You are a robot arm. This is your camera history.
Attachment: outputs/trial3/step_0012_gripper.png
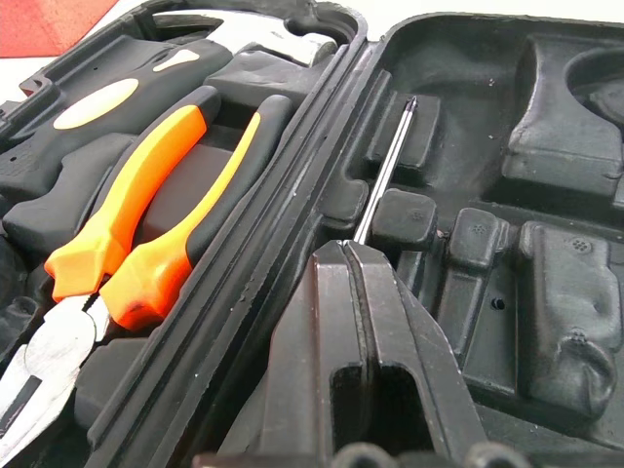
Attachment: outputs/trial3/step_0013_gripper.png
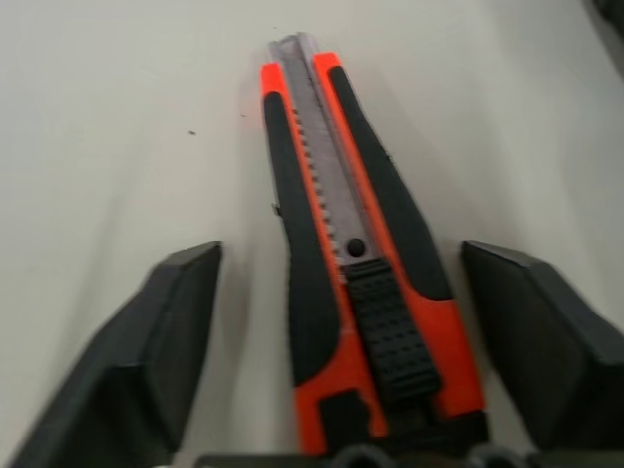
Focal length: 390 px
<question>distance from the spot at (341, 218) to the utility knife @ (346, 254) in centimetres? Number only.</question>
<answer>1.0</answer>
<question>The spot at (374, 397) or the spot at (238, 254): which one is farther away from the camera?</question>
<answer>spot at (238, 254)</answer>
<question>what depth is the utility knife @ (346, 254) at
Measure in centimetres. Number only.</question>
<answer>9.0</answer>
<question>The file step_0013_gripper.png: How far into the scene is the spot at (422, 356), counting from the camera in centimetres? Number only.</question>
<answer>7.3</answer>
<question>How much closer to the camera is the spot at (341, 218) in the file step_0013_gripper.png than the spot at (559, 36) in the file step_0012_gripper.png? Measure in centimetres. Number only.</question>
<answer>7.2</answer>
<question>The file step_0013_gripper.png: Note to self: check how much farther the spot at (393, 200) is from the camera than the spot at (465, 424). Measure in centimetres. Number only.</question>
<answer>2.3</answer>
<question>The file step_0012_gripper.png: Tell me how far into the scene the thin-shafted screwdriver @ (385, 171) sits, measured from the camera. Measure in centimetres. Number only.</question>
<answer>13.6</answer>
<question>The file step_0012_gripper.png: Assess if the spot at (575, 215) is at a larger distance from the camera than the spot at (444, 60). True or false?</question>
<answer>false</answer>
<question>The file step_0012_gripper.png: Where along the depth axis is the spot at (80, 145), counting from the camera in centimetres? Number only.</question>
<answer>14.9</answer>
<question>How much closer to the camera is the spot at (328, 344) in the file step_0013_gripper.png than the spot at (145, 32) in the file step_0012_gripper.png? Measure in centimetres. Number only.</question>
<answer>13.6</answer>
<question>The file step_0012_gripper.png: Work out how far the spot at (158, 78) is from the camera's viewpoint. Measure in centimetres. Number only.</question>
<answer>16.7</answer>
